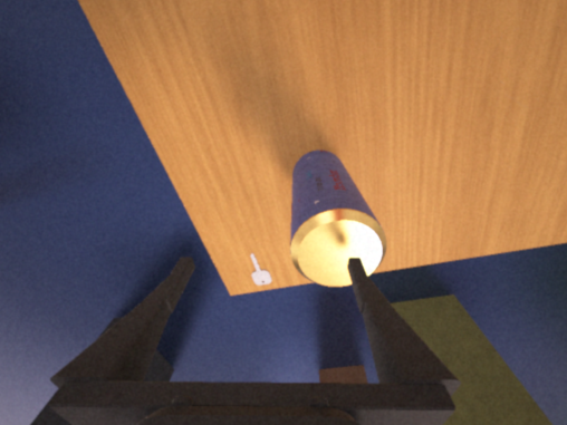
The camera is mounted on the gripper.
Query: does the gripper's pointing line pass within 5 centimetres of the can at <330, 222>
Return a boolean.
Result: true
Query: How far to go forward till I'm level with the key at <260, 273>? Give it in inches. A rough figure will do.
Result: about 5 inches
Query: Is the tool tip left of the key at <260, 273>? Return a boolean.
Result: false
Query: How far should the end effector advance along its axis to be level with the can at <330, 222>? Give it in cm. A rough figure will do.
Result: about 1 centimetre
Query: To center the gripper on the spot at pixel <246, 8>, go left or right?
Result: left
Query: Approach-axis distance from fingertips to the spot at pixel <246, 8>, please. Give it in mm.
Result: about 147 millimetres
